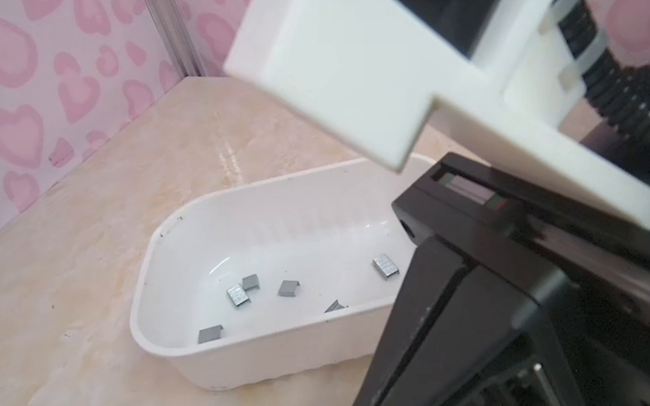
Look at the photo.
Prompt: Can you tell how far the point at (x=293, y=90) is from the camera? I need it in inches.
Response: Approx. 2.7 in.

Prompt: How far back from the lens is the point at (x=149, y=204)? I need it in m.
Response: Approx. 0.569 m.

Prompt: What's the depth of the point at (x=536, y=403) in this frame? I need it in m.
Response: Approx. 0.112 m.

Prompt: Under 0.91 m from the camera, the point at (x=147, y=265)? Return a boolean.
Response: True

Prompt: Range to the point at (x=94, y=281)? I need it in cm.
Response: Approx. 48.5 cm.

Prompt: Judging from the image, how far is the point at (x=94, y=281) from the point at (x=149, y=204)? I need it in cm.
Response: Approx. 11.2 cm.

